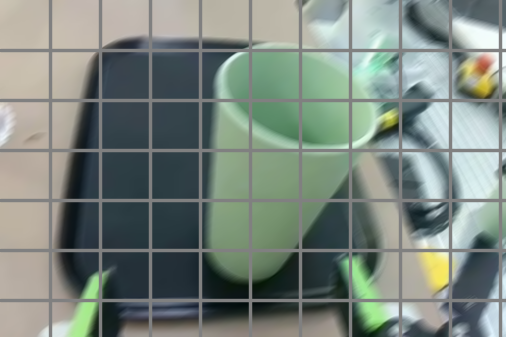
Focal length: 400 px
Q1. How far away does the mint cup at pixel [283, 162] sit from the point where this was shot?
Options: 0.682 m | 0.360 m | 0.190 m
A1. 0.190 m

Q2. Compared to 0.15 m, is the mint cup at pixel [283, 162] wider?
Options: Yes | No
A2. No

